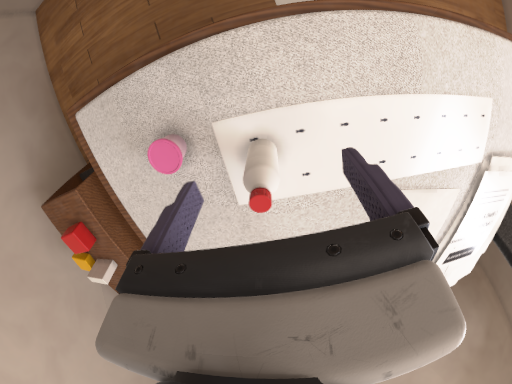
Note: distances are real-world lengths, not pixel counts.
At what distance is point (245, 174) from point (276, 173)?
0.06m

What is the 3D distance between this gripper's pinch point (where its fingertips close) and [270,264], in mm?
99

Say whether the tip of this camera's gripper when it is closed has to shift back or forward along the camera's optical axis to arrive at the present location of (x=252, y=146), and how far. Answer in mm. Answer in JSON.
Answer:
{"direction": "forward", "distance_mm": 328}

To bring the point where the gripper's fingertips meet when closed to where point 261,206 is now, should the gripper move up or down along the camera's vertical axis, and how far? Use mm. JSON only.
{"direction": "down", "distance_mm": 36}

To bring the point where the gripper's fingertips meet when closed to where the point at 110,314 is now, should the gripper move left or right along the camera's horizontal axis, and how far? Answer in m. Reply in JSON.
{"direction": "left", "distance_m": 0.059}

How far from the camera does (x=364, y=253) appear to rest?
52mm

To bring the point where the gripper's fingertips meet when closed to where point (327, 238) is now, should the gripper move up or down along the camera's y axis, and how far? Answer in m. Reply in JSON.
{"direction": "down", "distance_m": 0.026}

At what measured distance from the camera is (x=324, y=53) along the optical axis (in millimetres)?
381

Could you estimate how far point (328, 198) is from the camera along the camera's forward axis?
602 mm

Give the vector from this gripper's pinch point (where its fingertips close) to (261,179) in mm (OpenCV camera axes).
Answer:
(1, -10, 217)

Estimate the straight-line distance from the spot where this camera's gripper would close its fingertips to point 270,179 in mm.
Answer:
225

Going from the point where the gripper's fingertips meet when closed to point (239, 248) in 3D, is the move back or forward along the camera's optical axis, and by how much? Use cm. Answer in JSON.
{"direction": "back", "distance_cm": 8.4}

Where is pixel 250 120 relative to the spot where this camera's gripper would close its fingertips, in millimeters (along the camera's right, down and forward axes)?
(-22, -159, 329)

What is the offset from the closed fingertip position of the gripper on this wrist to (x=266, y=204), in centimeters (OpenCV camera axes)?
(0.8, 3.2, 19.1)

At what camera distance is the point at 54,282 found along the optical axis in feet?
2.88

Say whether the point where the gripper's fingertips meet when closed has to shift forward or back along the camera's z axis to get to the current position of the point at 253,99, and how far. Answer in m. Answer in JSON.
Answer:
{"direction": "forward", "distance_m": 0.302}

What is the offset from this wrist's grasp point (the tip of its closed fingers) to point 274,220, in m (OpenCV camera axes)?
(0.050, 0.102, 0.507)

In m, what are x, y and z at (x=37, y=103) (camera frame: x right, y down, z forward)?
(-1.672, -0.677, 0.863)

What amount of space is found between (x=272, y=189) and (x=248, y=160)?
88 mm

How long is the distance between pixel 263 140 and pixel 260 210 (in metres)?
0.21
